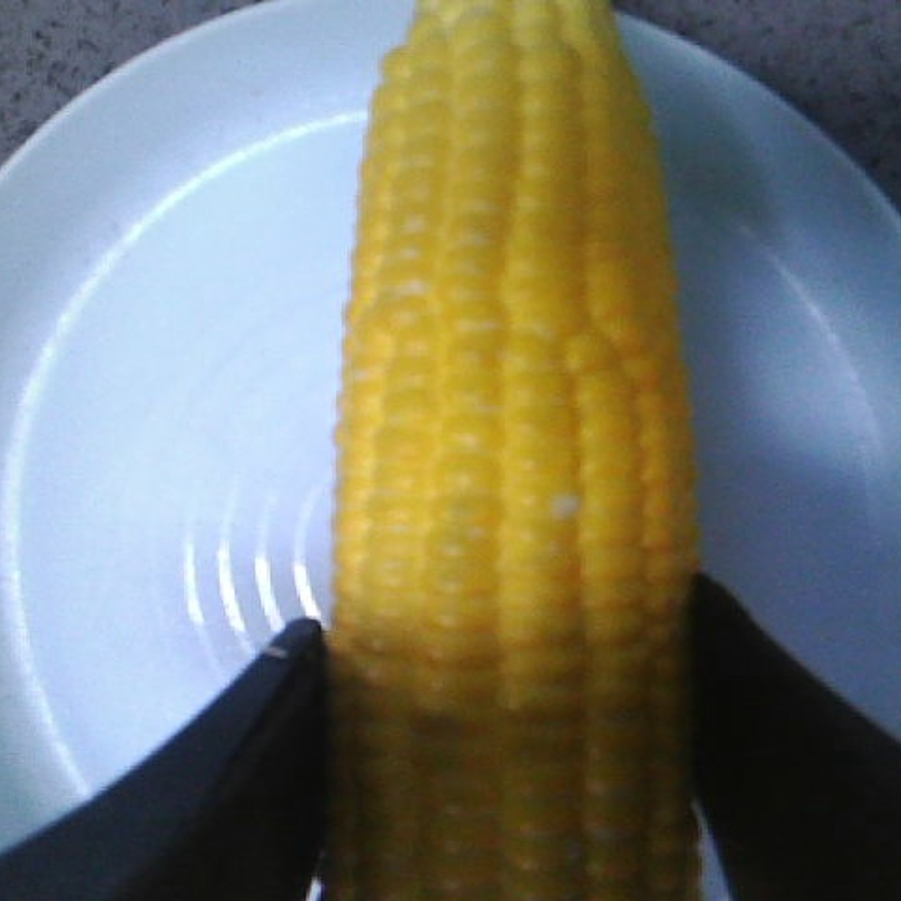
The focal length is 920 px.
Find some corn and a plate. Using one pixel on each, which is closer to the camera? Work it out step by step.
Corn: pixel (515, 534), depth ~ 9.7 cm
Plate: pixel (122, 336), depth ~ 16.7 cm
Depths: 9.7 < 16.7
Closer: corn
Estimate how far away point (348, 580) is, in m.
0.10
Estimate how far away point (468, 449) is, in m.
0.10
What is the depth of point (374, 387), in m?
0.11
